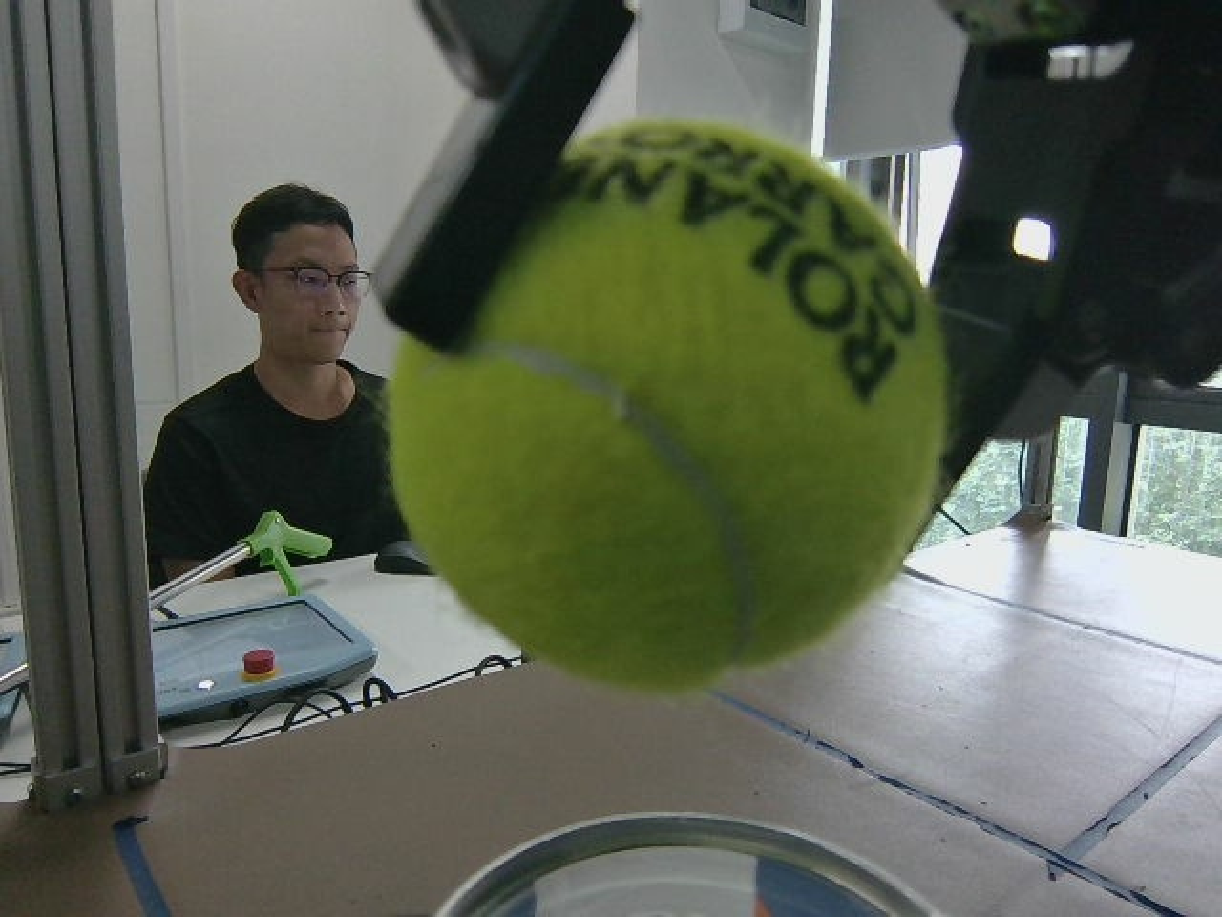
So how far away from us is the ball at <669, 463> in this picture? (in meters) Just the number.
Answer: 0.147
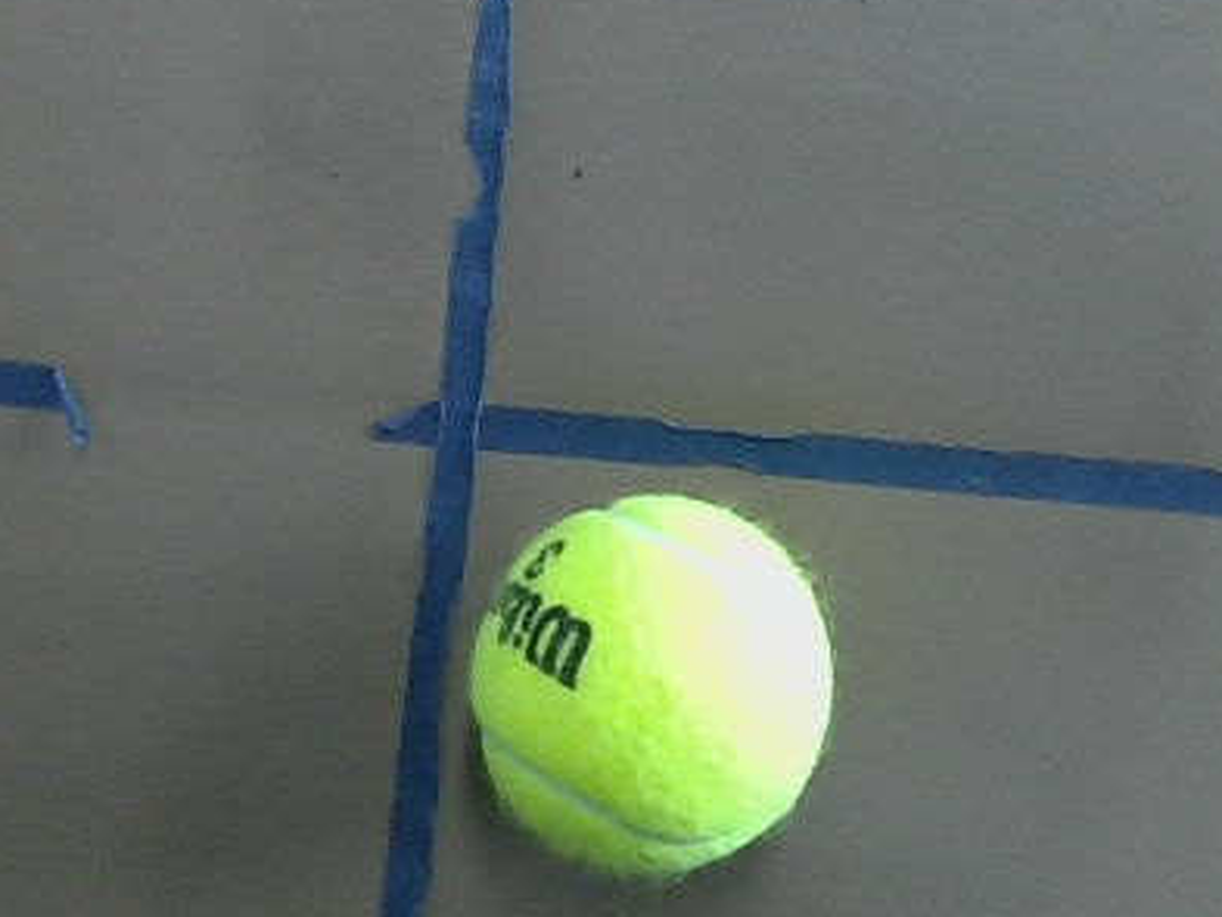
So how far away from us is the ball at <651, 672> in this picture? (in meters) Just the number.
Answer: 0.245
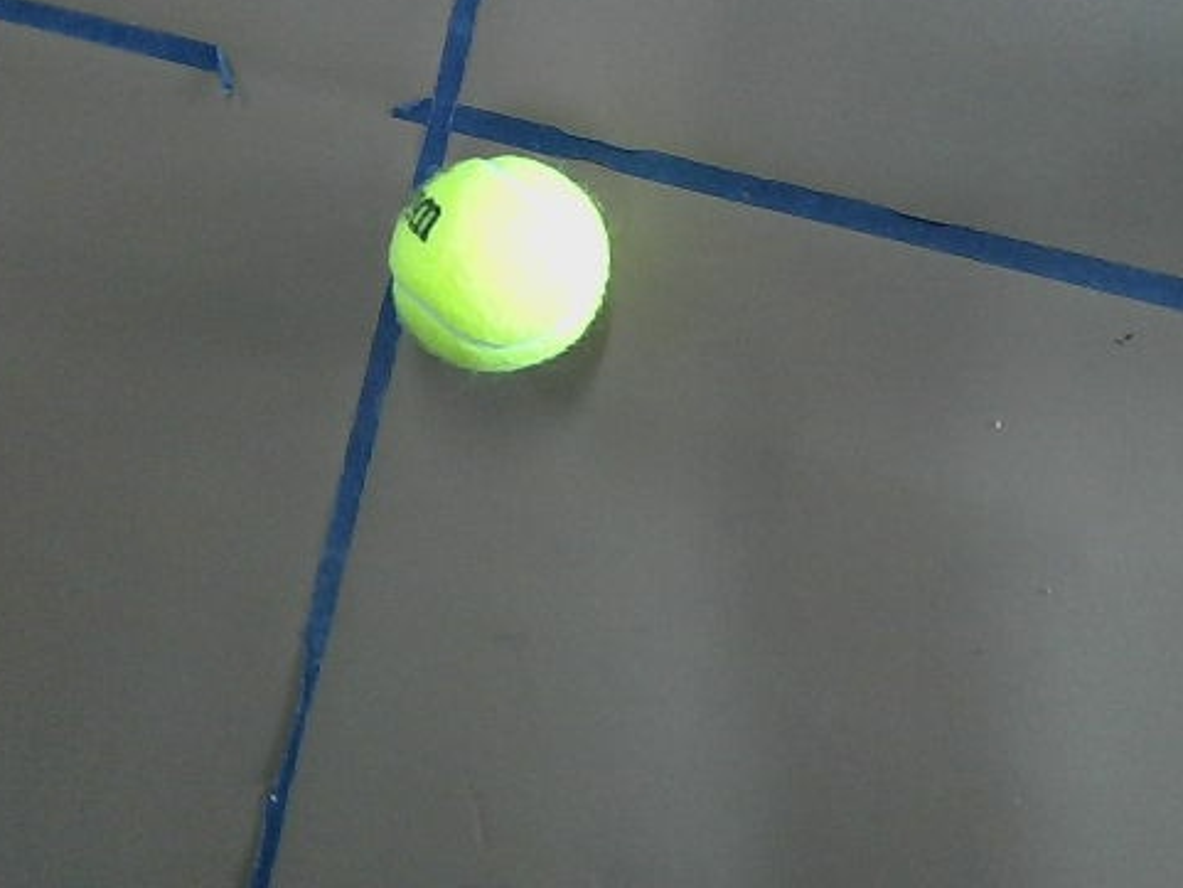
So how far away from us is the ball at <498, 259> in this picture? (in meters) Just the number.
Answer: 0.330
